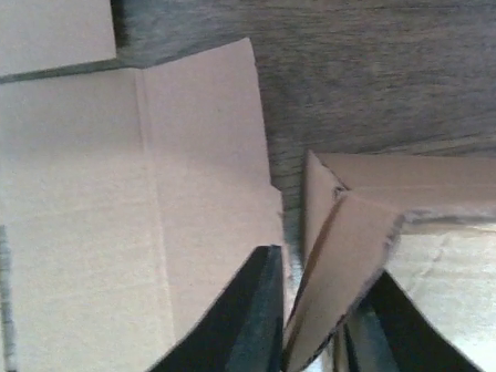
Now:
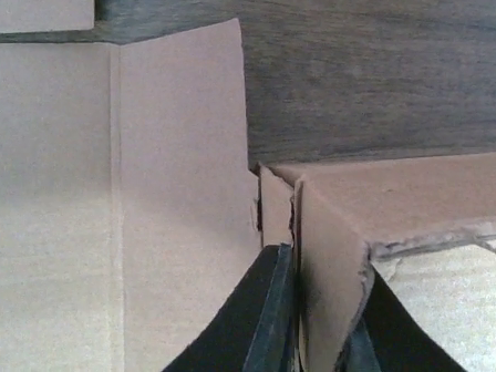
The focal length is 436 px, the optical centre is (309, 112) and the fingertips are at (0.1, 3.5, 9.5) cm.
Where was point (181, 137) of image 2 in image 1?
[207, 156]
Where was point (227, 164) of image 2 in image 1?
[251, 180]
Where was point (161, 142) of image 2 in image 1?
[189, 160]
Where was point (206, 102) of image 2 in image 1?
[227, 121]
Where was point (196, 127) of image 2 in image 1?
[220, 146]
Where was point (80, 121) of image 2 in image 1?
[115, 144]
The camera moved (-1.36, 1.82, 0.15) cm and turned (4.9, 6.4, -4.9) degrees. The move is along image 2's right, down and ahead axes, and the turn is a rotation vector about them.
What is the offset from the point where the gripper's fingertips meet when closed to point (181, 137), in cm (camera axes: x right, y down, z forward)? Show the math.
In image 1: (207, 156)
Lens distortion: small
With the camera's turn undone = (207, 156) rotated by (-4.9, -6.4, 4.9) degrees = (147, 185)
Disparity in y = 185 - 137 = 48 px
Pixels from centre = 185 - 112 = 73 px
Depth = (focal length * move down - pixels from centre * move ahead) / disparity = (436 * 1.82 - 73 * 0.15) / 48 = (793.52 - 10.95) / 48 = 782.57 / 48 = 16.3 cm
Right of the camera = (x - centre x) * depth / focal length = (181 - 309) * 16.3 / 436 = -4.8 cm
Down from the camera = (y - centre y) * depth / focal length = (137 - 112) * 16.3 / 436 = 0.9 cm
From the fingertips = (right, down, depth) - fingertips = (-4.8, 0.9, 16.3) - (0.1, 3.5, 9.5) = (-4.9, -2.6, 6.8) cm
Would the fingertips close on that exact spot? no
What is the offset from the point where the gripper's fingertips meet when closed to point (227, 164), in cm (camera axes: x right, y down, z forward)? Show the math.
In image 1: (251, 180)
Lens distortion: small
With the camera's turn undone = (251, 180) rotated by (-4.9, -6.4, 4.9) degrees = (192, 213)
Disparity in y = 213 - 164 = 49 px
Pixels from centre = 213 - 112 = 101 px
Depth = (focal length * move down - pixels from centre * move ahead) / disparity = (436 * 1.82 - 101 * 0.15) / 49 = (793.52 - 15.15) / 49 = 778.37 / 49 = 15.9 cm
Right of the camera = (x - centre x) * depth / focal length = (227 - 309) * 15.9 / 436 = -3.0 cm
Down from the camera = (y - centre y) * depth / focal length = (164 - 112) * 15.9 / 436 = 1.9 cm
From the fingertips = (right, down, depth) - fingertips = (-3.0, 1.9, 15.9) - (0.1, 3.5, 9.5) = (-3.1, -1.6, 6.4) cm
Would the fingertips close on that exact spot? no
